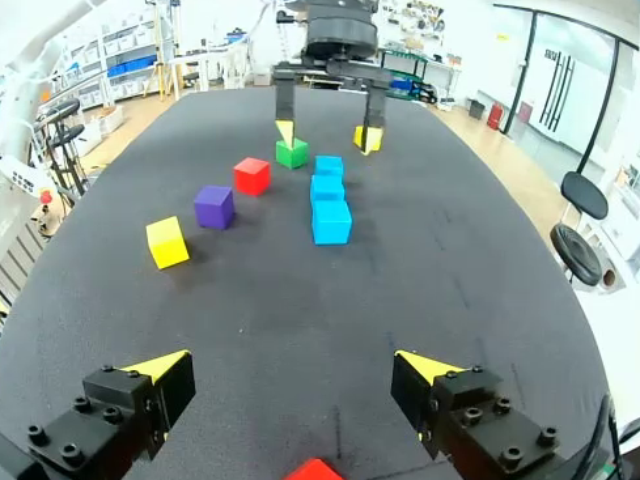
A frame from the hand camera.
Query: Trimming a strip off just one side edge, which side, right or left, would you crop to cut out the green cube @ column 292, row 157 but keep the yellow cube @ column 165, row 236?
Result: Right.
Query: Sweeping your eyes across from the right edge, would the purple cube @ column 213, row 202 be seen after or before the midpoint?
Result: After.
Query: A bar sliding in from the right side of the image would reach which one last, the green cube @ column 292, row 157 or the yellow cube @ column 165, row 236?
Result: The yellow cube.
